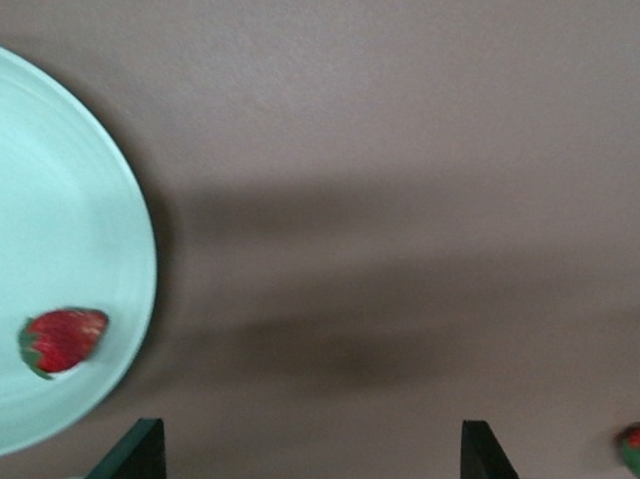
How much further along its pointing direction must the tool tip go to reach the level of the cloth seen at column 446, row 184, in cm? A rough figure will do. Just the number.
11
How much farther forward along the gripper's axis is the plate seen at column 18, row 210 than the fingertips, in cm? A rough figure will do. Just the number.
8
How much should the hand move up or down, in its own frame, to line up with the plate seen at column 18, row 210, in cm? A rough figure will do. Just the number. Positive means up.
7
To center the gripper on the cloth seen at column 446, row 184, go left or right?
right
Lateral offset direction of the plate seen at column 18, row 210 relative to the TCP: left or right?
left
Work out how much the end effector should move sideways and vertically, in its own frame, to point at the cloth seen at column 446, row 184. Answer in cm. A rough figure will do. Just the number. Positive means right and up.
(6, 8)
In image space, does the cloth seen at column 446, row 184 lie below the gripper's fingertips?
no
